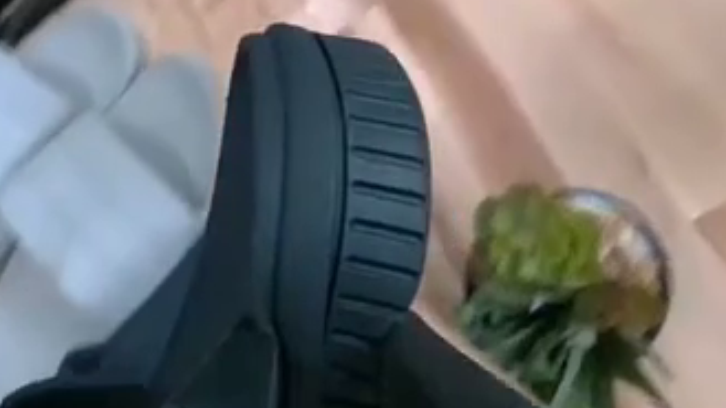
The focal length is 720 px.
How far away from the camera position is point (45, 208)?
349mm

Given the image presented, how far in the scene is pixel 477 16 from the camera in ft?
1.764

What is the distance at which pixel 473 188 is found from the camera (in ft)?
1.665

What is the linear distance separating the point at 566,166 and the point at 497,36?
10.8 cm

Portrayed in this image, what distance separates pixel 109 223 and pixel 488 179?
0.870 ft

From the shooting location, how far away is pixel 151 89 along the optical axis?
392 mm

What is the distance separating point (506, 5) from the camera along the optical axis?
531 mm

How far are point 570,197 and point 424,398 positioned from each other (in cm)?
34.8

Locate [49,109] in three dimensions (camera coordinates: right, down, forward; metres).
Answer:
(-0.176, -0.054, 0.382)

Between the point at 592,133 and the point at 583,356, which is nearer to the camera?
the point at 583,356

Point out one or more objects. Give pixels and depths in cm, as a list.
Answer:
- matt black rubbery slide (303,201): 10.1 cm

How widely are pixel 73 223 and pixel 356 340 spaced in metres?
0.287

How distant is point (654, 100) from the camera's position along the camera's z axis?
0.480m

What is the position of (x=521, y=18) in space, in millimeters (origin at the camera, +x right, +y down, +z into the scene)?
(109, -130, 524)

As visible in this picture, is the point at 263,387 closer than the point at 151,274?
Yes

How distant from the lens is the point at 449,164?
0.518m

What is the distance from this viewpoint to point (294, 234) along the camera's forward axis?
0.100 meters

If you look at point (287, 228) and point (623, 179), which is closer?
point (287, 228)
